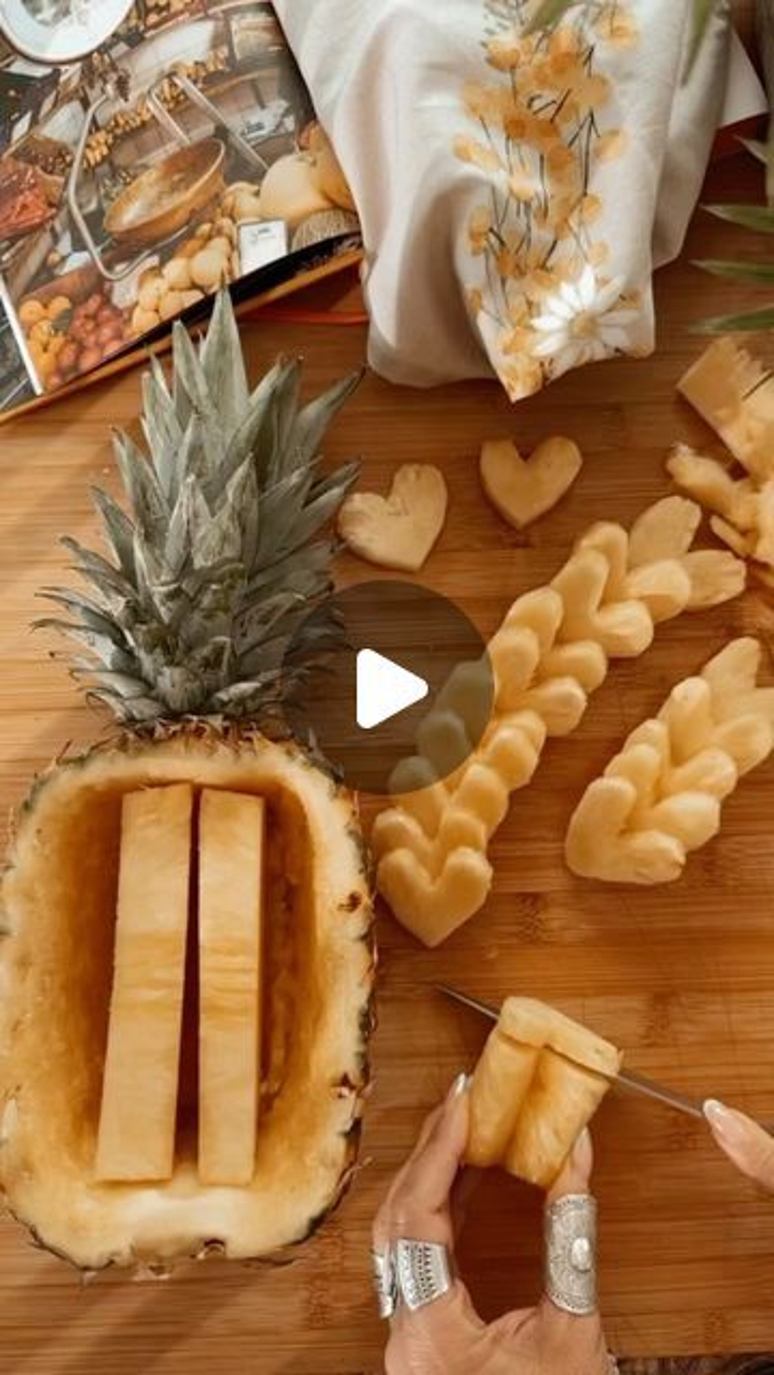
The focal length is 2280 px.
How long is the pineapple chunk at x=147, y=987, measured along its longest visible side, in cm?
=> roughly 12.1cm
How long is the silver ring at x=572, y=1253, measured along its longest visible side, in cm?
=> roughly 3.9cm
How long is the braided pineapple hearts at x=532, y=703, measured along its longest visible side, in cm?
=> roughly 17.2cm
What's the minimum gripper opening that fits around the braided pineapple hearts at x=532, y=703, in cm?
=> roughly 4.3cm
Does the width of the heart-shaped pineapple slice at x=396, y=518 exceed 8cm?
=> no
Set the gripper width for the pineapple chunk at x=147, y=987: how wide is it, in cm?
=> roughly 2.1cm
